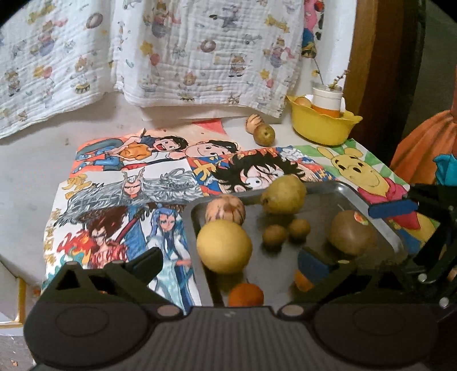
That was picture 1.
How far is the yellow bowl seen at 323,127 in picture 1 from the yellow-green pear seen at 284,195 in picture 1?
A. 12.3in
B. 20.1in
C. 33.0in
A.

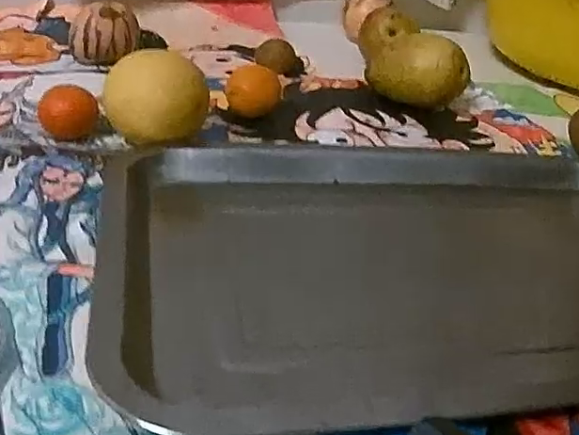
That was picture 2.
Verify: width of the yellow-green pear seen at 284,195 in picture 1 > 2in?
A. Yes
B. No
A.

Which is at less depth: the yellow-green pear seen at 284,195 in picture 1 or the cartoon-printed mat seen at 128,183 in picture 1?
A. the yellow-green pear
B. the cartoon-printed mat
A.

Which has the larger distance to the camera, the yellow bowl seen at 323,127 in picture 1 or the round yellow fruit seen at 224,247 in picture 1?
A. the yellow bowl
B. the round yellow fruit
A.

